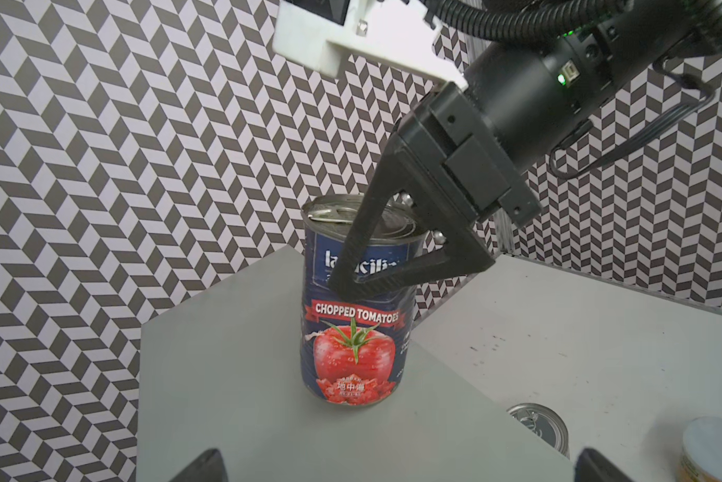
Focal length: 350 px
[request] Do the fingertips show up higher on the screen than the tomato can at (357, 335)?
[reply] no
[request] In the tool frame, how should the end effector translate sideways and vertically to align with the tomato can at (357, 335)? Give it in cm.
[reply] 2.1 cm to the left, 4.8 cm down
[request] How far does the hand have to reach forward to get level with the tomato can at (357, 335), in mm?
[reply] about 118 mm
